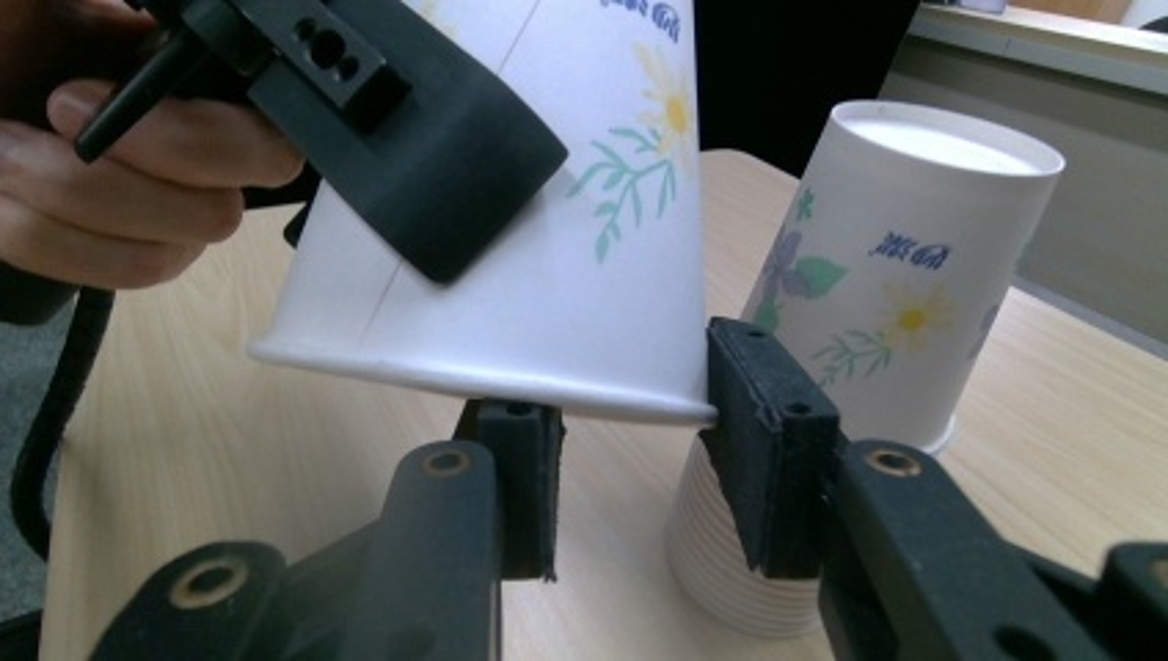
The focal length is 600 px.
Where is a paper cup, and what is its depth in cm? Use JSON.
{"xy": [926, 185], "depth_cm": 12.9}
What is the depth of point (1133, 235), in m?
1.279
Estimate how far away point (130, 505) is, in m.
0.237
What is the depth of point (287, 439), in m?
0.272
